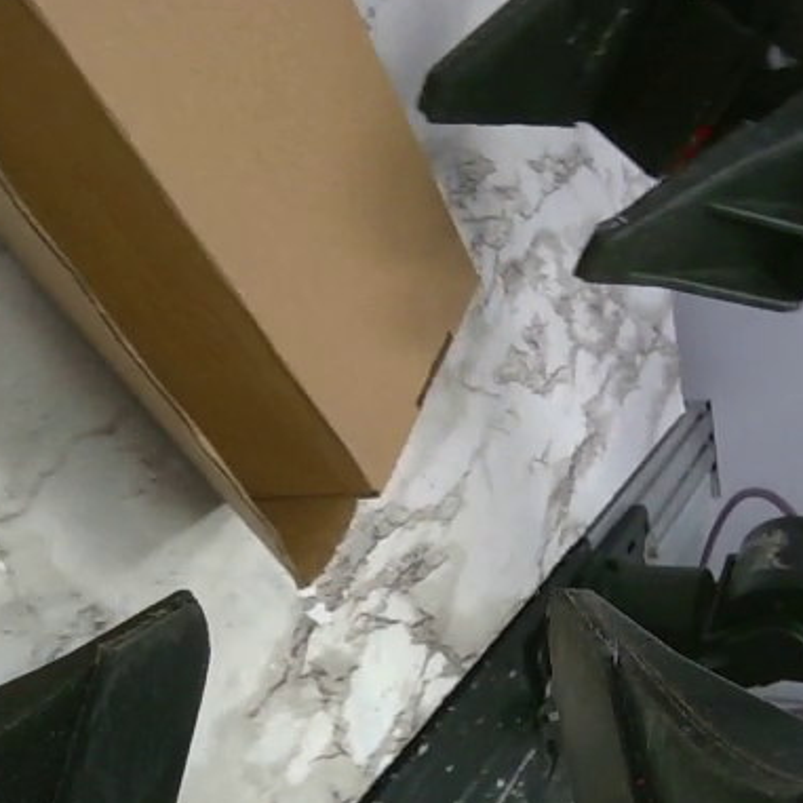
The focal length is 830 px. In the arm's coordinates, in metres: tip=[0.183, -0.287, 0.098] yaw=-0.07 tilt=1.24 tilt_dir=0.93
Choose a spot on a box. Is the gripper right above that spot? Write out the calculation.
Box: pixel (194, 159)
Spot straight below the gripper: (69, 593)
Gap right in the picture ≈ -0.013 m (as if seen from straight overhead; perspective puts the point's pixel right of the landing spot)
Gap up in the picture ≈ 0.086 m
Picture right, in the arm's axes = (cos(yaw), sin(yaw)) = (cos(-0.07), sin(-0.07)) = (0.998, -0.070)
Picture up, in the arm's axes = (-sin(yaw), cos(yaw)) = (0.070, 0.998)
Move = gap right × picture right + gap up × picture up = -0.013 × (0.998, -0.070) + 0.086 × (0.070, 0.998) = (-0.007, 0.087) m
New position = tip + move = (0.183, -0.287) + (-0.007, 0.087) = (0.176, -0.200) m
Length of the move = √((-0.007)² + 0.087²) = 0.087 m
Lined up (within 0.02 m)? 0.087 ≥ 0.02, so no
